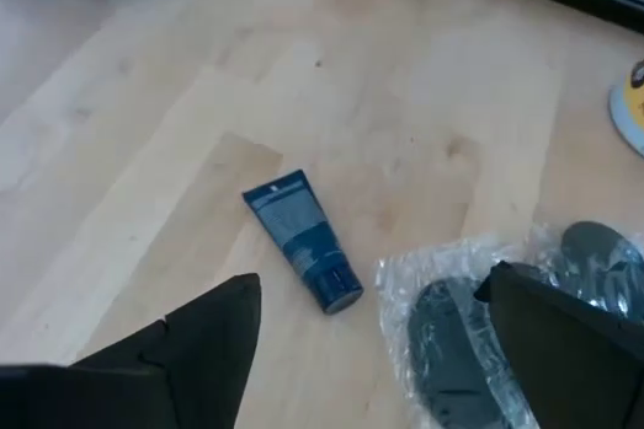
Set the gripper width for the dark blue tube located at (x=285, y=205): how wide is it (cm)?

3.3 cm wide.

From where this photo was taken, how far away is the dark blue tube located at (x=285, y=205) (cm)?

It's roughly 26.3 cm from the lens.

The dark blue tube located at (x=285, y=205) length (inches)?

Maybe 3.8 in.

